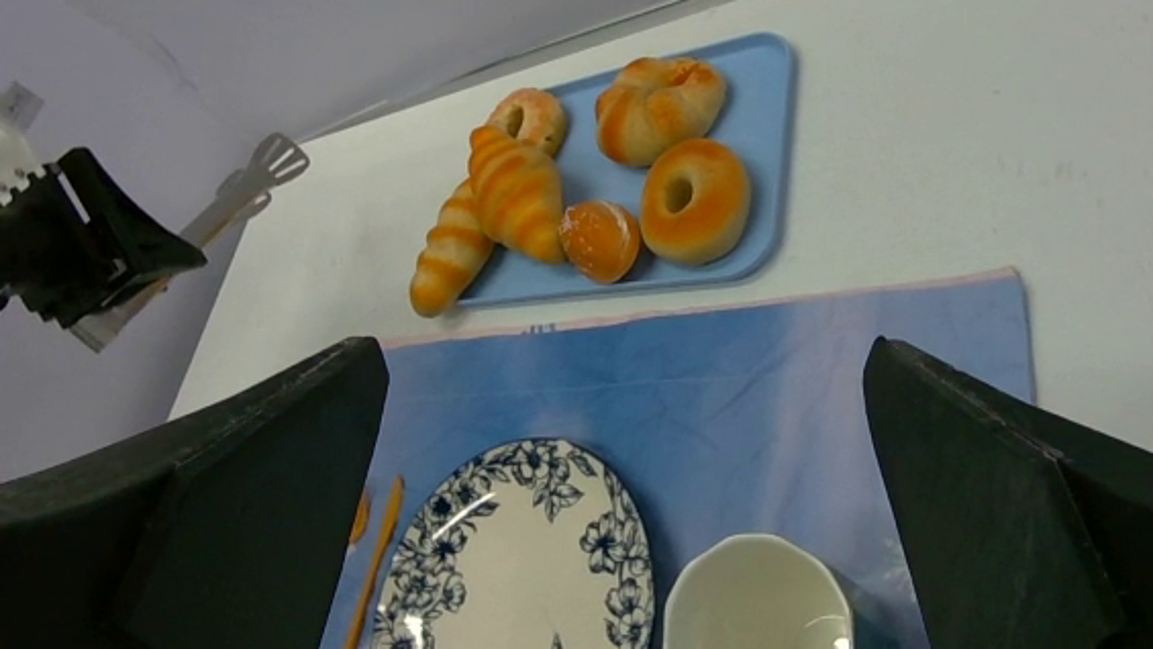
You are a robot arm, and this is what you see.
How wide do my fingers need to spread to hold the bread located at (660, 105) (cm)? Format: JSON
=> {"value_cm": 10.7}
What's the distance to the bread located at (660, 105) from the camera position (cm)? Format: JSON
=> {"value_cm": 61.3}
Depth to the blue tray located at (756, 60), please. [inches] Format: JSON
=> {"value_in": 25.3}
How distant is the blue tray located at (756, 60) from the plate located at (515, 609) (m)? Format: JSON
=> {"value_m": 0.437}
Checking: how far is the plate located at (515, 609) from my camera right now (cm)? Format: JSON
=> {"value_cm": 50.4}
